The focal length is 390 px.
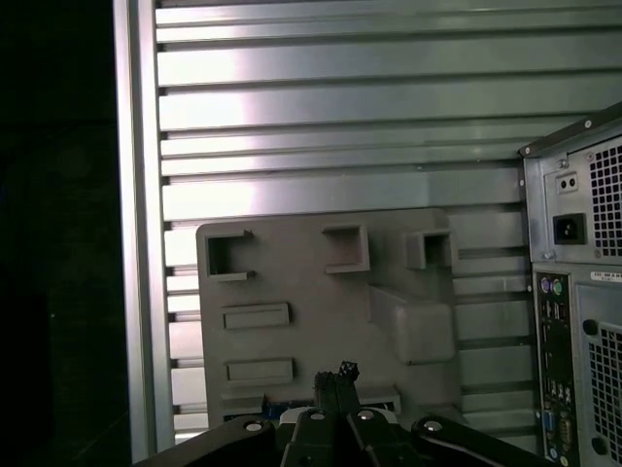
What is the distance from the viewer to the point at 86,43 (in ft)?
3.834

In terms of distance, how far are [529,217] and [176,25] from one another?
14.01 inches

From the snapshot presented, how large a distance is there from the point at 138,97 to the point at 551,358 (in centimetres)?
41.6

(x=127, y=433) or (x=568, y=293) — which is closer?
(x=568, y=293)

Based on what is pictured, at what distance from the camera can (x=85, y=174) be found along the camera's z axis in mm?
1163

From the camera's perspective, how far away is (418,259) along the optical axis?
29.9 centimetres

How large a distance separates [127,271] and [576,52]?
450 millimetres

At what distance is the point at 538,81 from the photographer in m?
0.347

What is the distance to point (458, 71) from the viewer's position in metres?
0.345

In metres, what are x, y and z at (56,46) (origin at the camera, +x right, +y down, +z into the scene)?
(-0.780, -0.587, 1.166)

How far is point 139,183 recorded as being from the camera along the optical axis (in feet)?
1.103

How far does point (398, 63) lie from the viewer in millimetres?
344

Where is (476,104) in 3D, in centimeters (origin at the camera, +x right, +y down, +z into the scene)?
(15.0, -12.0, 34.5)

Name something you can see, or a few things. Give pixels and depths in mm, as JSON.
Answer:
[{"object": "grey moulded tray", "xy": [311, 283], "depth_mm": 330}]

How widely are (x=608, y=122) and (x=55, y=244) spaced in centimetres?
133.6

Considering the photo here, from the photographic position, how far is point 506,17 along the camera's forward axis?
34.8cm

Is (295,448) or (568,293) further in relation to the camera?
(568,293)
